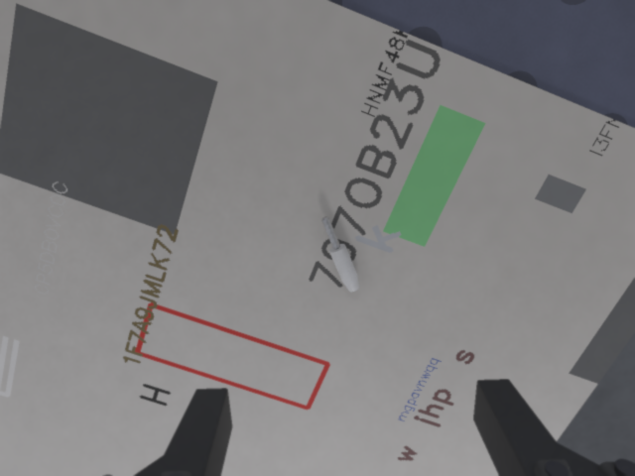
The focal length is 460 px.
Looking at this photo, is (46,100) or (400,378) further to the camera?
(400,378)

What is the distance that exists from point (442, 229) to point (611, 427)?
1101mm

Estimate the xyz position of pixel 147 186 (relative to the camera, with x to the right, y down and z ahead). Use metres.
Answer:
(-0.088, -0.026, 0.235)

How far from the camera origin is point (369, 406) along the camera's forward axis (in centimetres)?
27.9

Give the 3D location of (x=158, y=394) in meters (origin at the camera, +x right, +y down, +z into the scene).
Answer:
(-0.098, 0.096, 0.280)

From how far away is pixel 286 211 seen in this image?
237 mm

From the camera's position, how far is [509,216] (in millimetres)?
235

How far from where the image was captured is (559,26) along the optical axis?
20.6 cm

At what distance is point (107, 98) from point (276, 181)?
9.0 centimetres

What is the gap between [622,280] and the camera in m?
0.245

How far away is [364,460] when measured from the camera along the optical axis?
0.963ft

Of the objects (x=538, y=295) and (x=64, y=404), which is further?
(x=64, y=404)

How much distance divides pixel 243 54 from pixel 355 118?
6.0 centimetres

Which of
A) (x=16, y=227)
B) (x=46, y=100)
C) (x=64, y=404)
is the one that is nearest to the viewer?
(x=46, y=100)

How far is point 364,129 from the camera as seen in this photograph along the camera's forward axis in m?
0.222

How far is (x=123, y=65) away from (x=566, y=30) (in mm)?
204

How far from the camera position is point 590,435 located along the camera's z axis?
105.3cm
